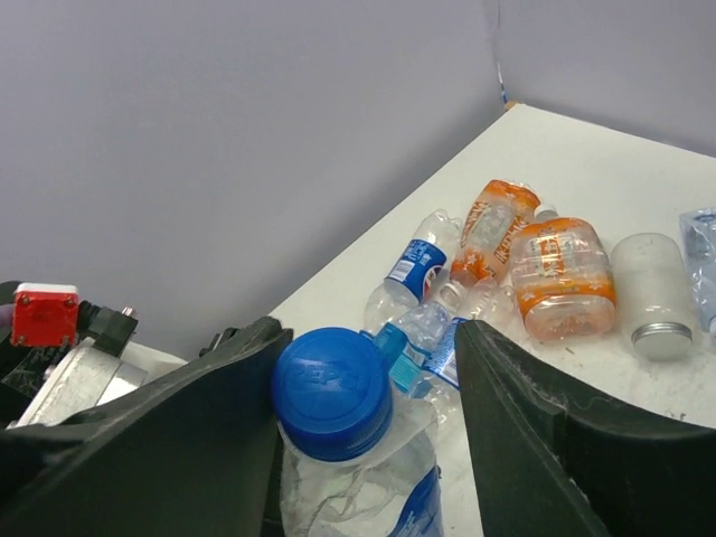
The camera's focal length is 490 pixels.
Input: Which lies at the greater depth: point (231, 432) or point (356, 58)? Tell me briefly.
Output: Point (356, 58) is further.
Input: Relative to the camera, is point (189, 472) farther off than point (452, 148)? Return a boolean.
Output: false
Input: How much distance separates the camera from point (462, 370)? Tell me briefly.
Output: That's 14.2 cm.
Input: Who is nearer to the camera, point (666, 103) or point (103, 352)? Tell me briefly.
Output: Going with point (103, 352).
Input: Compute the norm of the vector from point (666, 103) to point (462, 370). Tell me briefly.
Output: They're about 68.7 cm apart.
